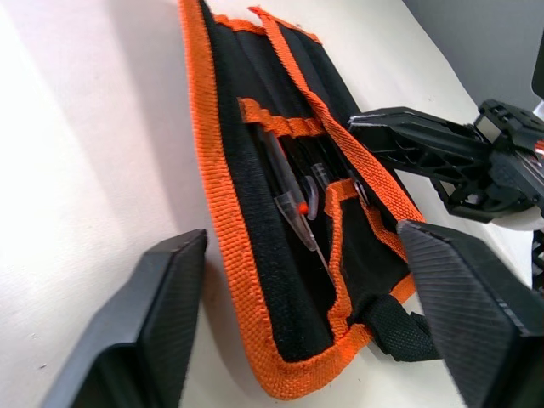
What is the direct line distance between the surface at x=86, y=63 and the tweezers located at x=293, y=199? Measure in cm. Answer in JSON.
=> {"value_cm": 9.2}
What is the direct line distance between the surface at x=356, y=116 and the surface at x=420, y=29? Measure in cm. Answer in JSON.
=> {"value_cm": 50.6}
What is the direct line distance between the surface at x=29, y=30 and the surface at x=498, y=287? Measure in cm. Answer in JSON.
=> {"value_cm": 15.3}
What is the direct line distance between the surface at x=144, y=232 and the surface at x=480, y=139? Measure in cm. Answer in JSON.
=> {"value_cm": 17.9}
